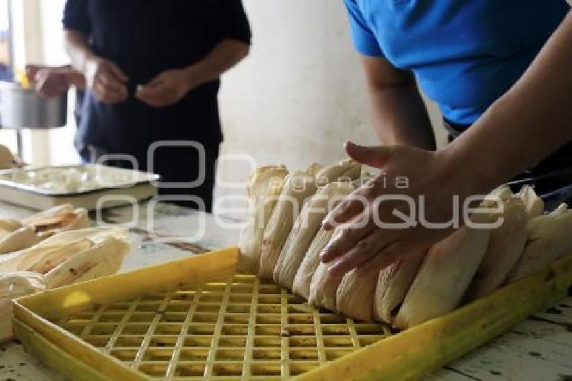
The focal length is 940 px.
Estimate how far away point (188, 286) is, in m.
1.07
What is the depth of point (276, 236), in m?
1.10
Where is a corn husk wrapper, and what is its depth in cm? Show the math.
Pixel: (443, 275)
Endpoints: (403, 328), (486, 219)
Apparent size = √((486 − 403)² + (328 − 219)²) = 137 px
Actual size ≈ 14.0 cm
Distance from the camera = focal length × actual size ÷ apparent size = 940 × 14.0 ÷ 137 = 96.1 cm
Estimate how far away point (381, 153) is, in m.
0.94
